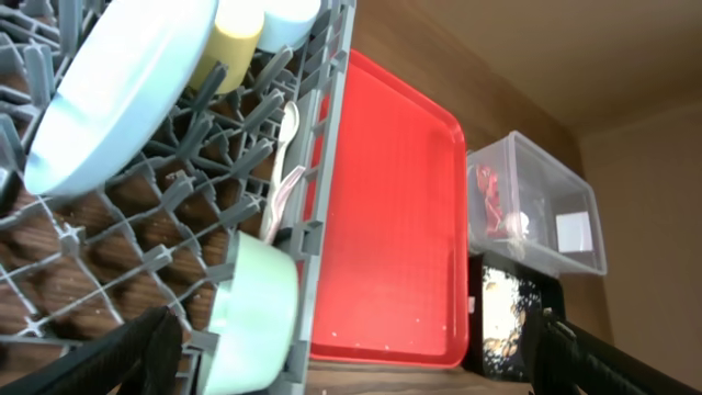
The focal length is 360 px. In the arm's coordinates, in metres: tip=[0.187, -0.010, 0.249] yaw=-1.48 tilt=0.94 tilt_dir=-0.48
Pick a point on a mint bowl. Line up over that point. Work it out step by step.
Mint bowl: at (257, 318)
Where the gripper would land: (164, 309)
Gap right in the picture ≈ 0.037 m
Gap up in the picture ≈ -0.003 m
Picture right, in the arm's axes = (cos(yaw), sin(yaw)) = (cos(-1.48), sin(-1.48)) = (0.091, -0.996)
Picture up, in the arm's axes = (-sin(yaw), cos(yaw)) = (0.996, 0.091)
Move = gap right × picture right + gap up × picture up = 0.037 × (0.091, -0.996) + (-0.003) × (0.996, 0.091) = (0.000, -0.037) m
Target = tip + move = (0.187, -0.010) + (0.000, -0.037) = (0.187, -0.047) m
Distance to move = √(0.000² + (-0.037)²) = 0.037 m
Already lined up (within 0.02 m)? 0.037 ≥ 0.02, so no
